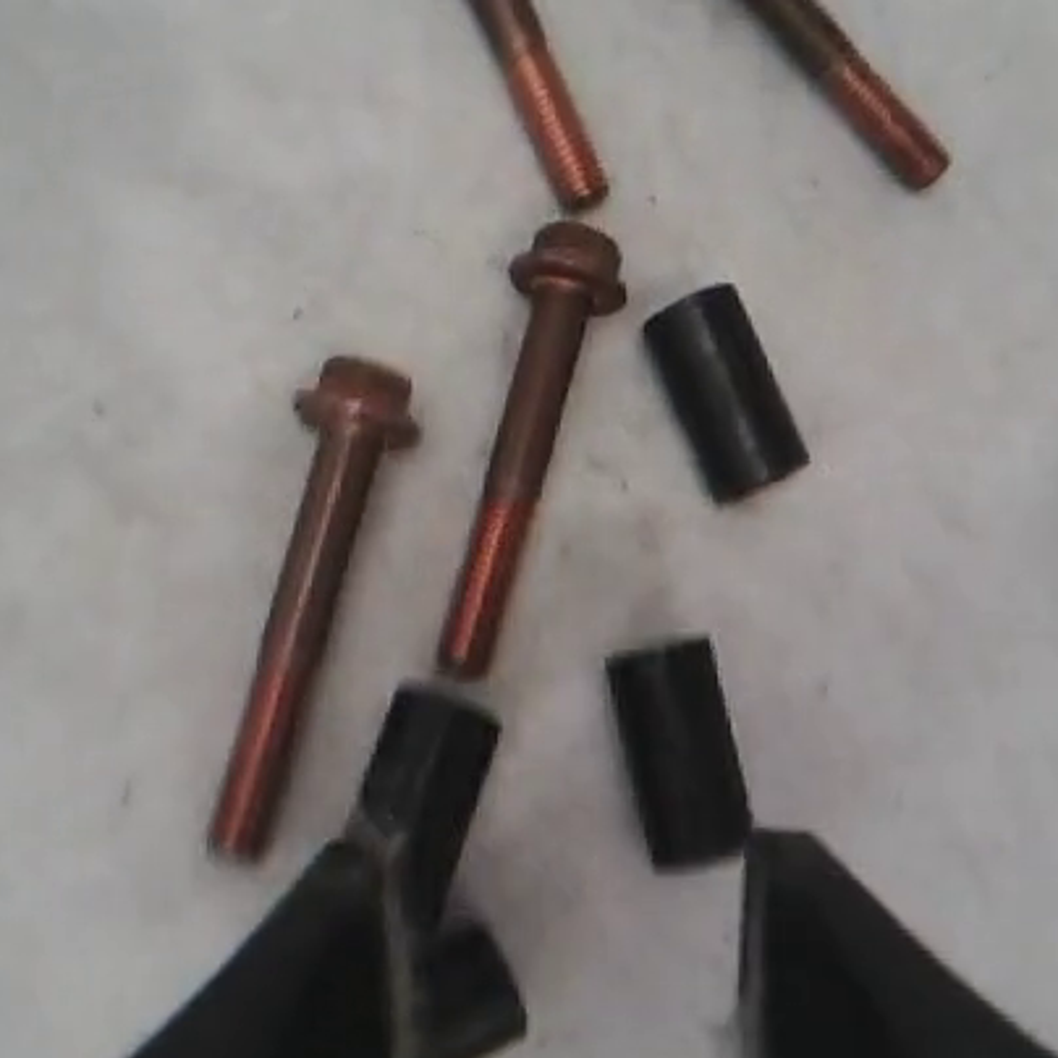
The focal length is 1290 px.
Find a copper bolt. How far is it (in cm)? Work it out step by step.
Location: (354, 407)
Edges: (280, 801), (368, 362)
Span in pixels = sqrt((368 - 280)**2 + (801 - 362)**2) = 448 px
True span ~ 6.5 cm
Depth = focal length * true span / span in pixels = 1290 * 6.5 / 448 = 18.7 cm
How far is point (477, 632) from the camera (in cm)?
19.0
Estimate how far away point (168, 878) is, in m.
0.183
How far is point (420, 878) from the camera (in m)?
0.181
